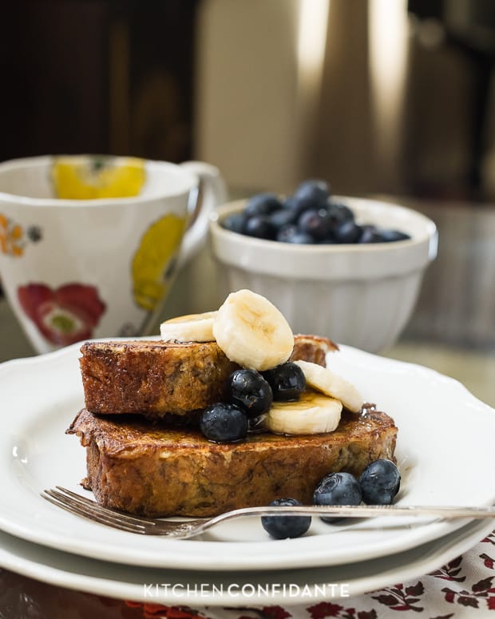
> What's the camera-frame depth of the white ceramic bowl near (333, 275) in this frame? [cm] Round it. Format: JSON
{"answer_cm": 56}
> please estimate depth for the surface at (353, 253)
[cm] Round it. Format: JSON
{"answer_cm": 56}
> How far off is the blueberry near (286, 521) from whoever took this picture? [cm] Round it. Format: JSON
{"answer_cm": 39}
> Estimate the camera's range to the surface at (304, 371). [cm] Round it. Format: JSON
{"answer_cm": 45}
